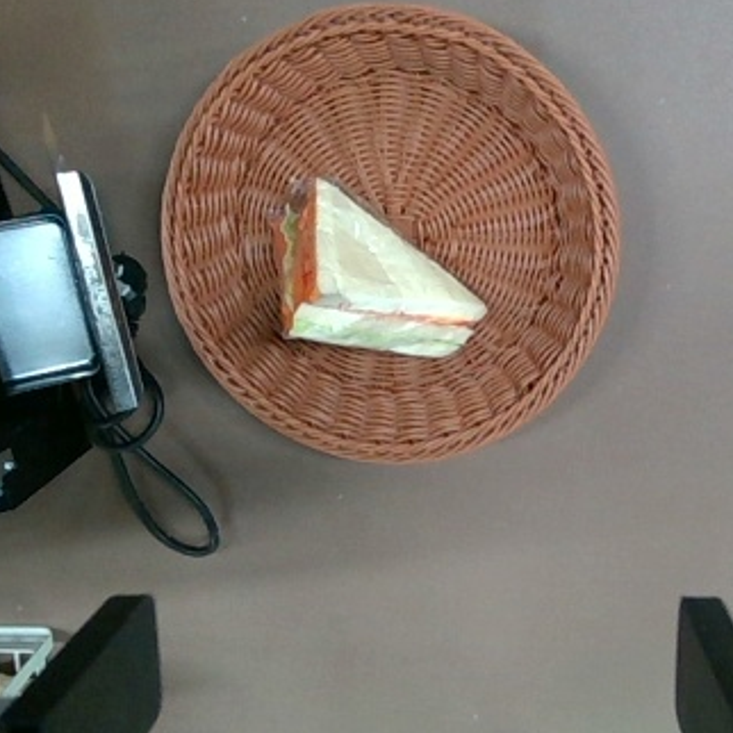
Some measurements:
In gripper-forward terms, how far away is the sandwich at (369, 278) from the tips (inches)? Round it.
15 inches
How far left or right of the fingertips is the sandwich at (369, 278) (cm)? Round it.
6 centimeters to the left
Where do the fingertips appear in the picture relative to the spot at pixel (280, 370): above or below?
below
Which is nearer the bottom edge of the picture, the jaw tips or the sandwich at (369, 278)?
the jaw tips
